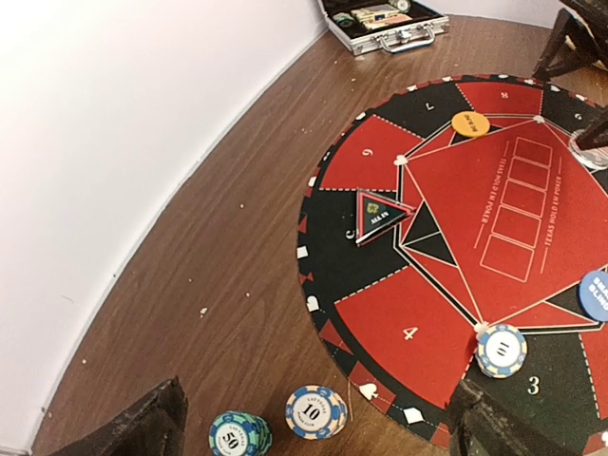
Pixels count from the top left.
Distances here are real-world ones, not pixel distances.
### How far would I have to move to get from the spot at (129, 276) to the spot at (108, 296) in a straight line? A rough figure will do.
2 in

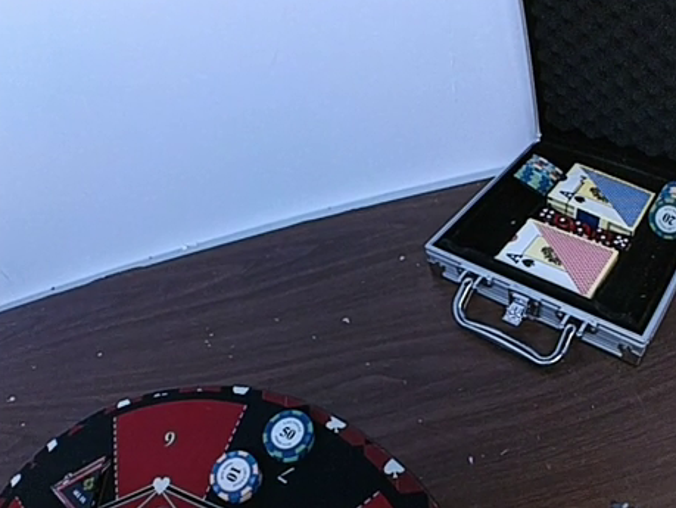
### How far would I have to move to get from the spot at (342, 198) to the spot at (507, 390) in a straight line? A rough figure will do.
12 in

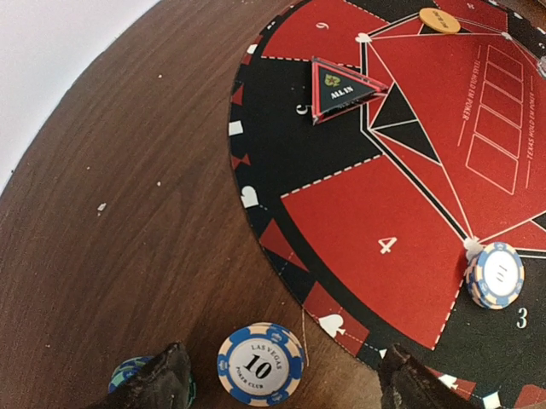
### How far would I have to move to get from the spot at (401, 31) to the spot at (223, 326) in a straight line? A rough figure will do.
12 in

